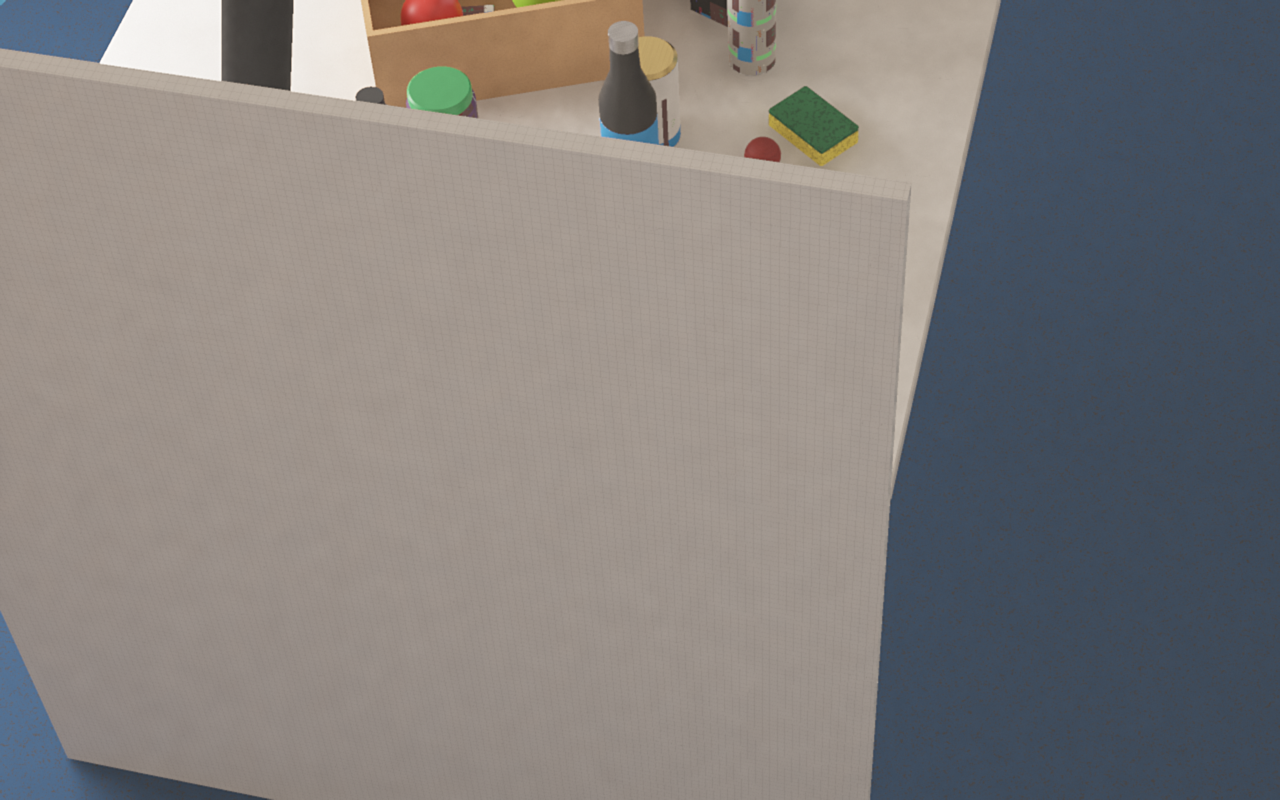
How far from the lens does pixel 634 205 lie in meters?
1.942

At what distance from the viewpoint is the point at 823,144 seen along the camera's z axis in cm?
258.2

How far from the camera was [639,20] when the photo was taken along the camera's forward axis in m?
2.634

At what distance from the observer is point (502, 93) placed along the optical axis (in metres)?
2.681

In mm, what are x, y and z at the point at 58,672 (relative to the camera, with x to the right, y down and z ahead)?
(-684, 320, 2835)

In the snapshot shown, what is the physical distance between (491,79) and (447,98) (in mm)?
192

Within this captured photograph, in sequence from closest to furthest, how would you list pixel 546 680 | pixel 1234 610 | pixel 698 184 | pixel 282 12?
pixel 698 184
pixel 282 12
pixel 546 680
pixel 1234 610

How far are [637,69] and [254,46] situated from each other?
0.412 metres

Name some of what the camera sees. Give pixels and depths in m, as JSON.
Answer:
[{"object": "sponge", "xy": [813, 125], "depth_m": 2.600}]

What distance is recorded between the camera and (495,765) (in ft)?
9.035

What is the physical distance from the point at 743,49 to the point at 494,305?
684 mm

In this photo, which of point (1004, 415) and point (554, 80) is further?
point (1004, 415)

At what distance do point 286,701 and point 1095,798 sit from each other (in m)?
0.978

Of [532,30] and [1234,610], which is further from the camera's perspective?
[1234,610]

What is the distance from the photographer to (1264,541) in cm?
313.8

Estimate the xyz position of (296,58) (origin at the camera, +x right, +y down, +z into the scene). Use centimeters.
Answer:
(-39.0, -38.7, 273.6)

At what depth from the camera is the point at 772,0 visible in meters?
2.609

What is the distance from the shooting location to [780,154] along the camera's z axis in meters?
2.578
